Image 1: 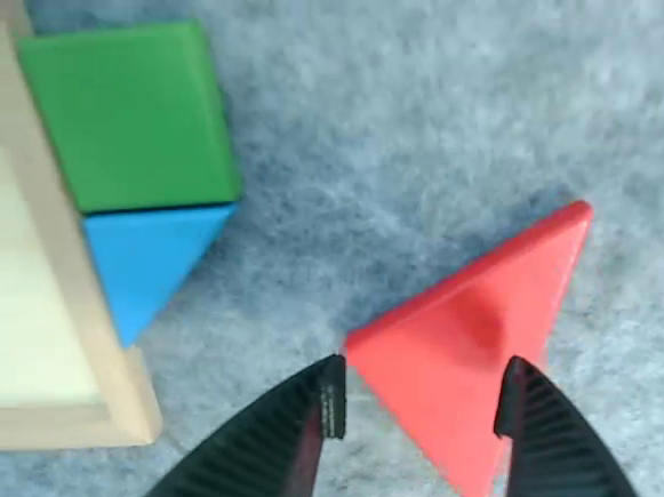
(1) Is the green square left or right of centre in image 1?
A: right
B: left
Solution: B
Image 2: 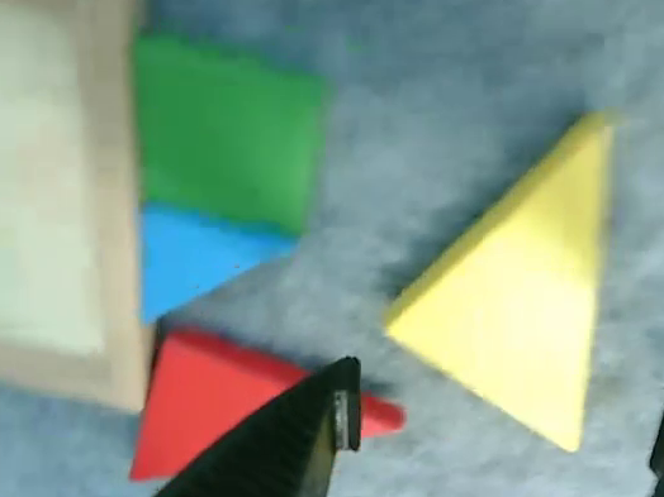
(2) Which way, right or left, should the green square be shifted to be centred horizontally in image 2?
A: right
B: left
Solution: A
